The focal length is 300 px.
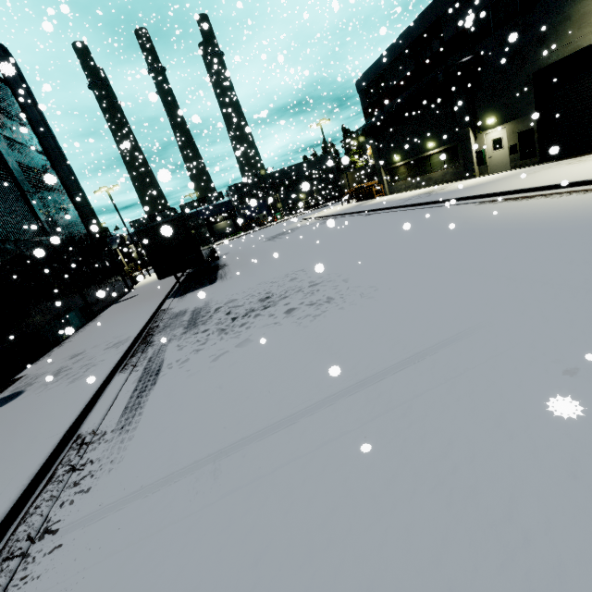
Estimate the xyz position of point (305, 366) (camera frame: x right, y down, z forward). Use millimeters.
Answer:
(168, 1221, 5109)

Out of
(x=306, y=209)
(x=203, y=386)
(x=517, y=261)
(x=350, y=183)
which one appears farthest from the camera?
(x=306, y=209)

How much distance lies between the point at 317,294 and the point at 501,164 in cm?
1789

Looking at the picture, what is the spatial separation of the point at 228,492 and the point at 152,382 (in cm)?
427

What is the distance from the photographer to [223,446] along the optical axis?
3.93 meters

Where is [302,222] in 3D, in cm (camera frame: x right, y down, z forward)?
(87, -925, 3722)

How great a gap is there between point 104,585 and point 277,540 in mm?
1690

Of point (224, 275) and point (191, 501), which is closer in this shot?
point (191, 501)

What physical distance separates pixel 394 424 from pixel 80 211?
22.3 m

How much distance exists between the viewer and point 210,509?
3105 mm

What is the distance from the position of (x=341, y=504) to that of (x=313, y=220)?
3372 cm

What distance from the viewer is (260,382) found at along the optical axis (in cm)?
511

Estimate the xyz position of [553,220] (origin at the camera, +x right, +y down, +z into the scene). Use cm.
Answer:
(683, -200, 785)

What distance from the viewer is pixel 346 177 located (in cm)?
4203

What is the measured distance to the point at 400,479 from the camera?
8.98ft

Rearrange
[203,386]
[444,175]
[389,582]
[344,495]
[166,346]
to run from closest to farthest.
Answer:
[389,582] → [344,495] → [203,386] → [166,346] → [444,175]

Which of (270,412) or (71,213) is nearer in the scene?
(270,412)

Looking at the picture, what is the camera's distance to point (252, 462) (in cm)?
349

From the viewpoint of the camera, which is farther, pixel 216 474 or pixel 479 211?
pixel 479 211

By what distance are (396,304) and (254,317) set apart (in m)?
4.03

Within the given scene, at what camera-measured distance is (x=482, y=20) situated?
16.6 meters

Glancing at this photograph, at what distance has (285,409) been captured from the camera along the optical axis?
13.8 feet

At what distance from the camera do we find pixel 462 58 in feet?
58.0
